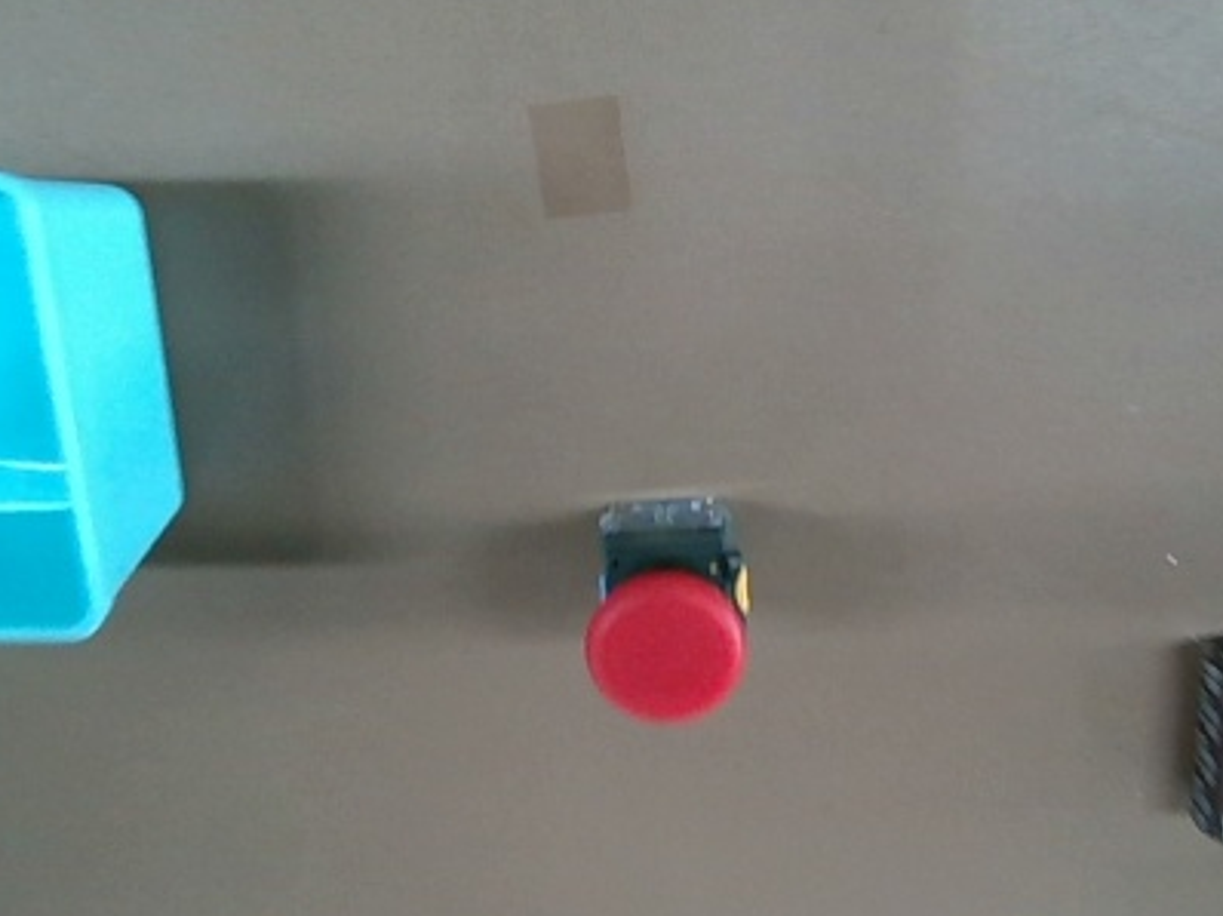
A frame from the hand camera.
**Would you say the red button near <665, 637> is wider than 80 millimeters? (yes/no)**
no

